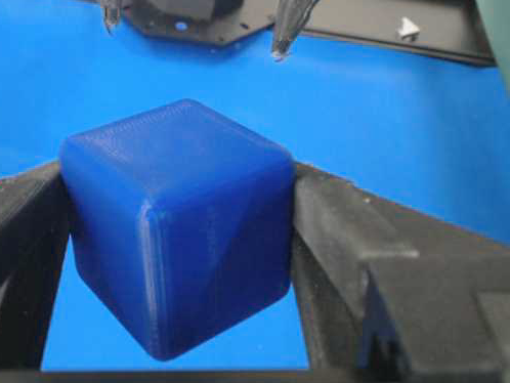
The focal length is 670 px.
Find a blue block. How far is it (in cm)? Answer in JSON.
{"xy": [180, 195], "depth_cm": 12.2}
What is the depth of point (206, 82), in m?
0.663
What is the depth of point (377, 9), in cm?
80.5
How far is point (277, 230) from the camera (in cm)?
13.8
